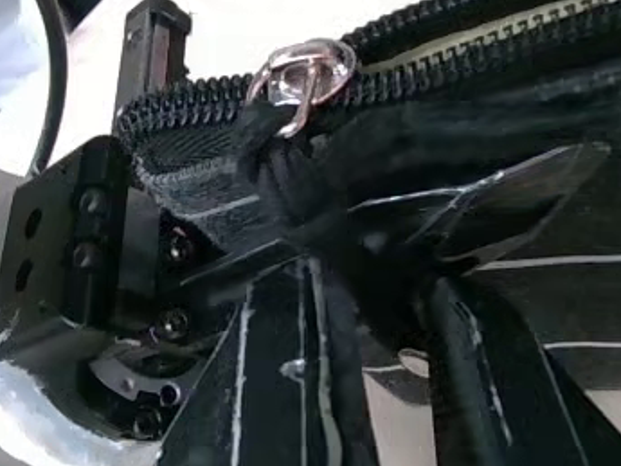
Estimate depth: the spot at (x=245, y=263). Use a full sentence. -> From where the picture was taken, the spot at (x=245, y=263) is about 12.7 centimeters away.
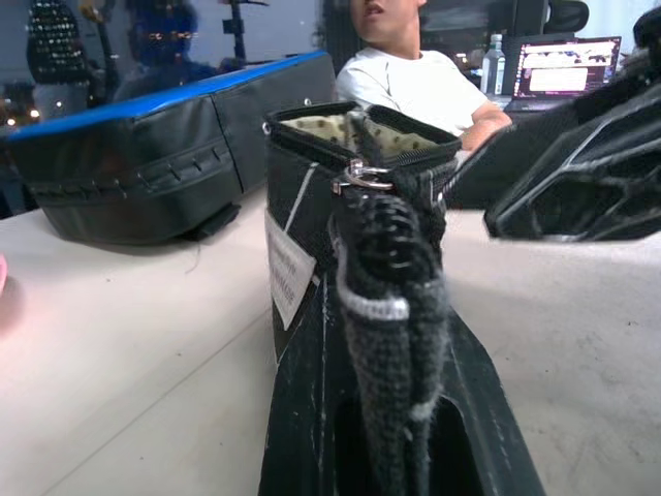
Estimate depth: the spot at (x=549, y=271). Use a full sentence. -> From where the picture was taken, the spot at (x=549, y=271) is about 28.0 centimeters away.
